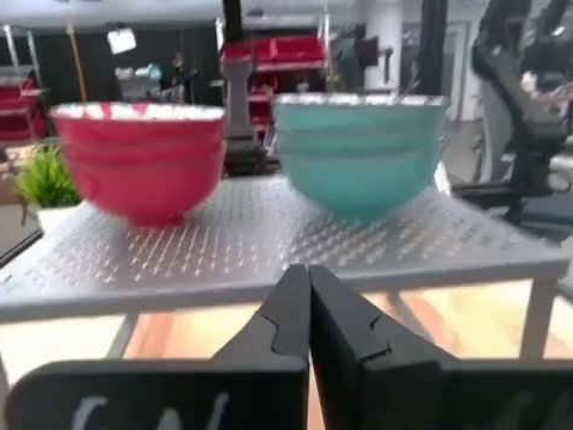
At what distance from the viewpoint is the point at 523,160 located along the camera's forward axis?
2.751 feet

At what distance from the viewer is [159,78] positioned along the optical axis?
4.32 metres

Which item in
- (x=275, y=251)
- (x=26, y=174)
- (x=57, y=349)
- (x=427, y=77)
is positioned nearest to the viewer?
(x=275, y=251)

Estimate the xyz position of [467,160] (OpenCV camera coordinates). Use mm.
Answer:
(1559, -469, 3380)

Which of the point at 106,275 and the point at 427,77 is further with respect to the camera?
the point at 427,77

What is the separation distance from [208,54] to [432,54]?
409.9cm

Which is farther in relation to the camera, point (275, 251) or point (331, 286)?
point (275, 251)

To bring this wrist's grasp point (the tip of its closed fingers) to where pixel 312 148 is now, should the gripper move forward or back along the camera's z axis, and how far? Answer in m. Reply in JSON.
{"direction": "forward", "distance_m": 0.126}

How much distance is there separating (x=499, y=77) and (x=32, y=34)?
4.82m

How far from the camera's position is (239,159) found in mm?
721

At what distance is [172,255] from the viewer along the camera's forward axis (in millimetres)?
235

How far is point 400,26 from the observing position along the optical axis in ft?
13.36

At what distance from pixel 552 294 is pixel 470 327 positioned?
0.20 m

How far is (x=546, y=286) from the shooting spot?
0.22 m

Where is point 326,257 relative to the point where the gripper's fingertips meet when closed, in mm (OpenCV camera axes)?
(16, 4, 116)

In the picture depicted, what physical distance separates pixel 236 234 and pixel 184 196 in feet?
0.14

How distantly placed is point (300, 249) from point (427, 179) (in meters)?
0.10

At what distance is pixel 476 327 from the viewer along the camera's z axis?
0.40 meters

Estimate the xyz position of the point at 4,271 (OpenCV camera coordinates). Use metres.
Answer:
(-0.164, 0.033, 0.216)

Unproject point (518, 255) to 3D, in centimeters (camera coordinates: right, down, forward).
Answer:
(12.8, 2.2, 21.7)

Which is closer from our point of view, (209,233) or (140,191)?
(140,191)

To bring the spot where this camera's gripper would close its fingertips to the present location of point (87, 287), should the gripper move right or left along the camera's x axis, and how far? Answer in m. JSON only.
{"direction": "left", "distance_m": 0.111}

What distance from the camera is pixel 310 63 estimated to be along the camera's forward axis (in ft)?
13.61

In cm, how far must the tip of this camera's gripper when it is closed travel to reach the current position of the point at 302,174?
14.9

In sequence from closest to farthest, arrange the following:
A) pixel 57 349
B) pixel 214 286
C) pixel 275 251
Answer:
1. pixel 214 286
2. pixel 275 251
3. pixel 57 349

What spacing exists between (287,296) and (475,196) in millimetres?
850

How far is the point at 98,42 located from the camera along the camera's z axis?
13.807 ft
